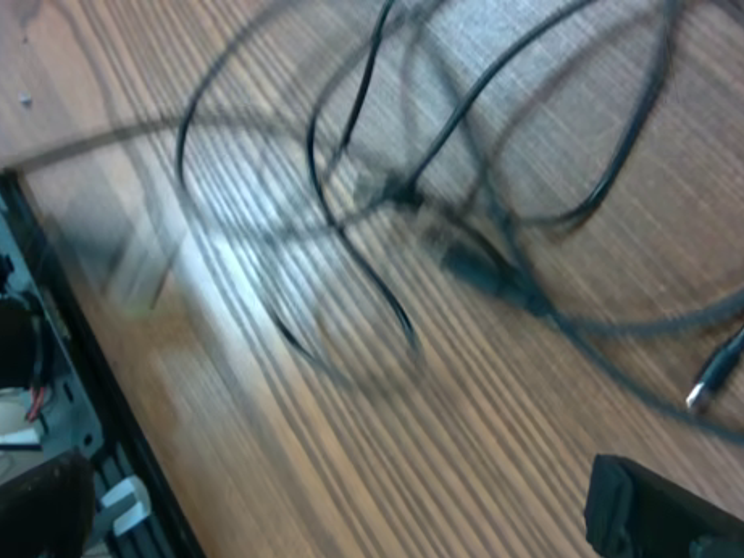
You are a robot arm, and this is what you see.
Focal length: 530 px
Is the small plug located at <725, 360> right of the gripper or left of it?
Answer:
right
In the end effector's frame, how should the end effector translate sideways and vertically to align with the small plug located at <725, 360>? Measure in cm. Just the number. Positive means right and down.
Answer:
[13.2, 2.8]
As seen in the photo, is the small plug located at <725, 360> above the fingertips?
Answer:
yes
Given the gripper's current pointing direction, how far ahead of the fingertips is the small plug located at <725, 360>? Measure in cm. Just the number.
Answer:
8.5
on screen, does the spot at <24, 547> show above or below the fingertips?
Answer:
below
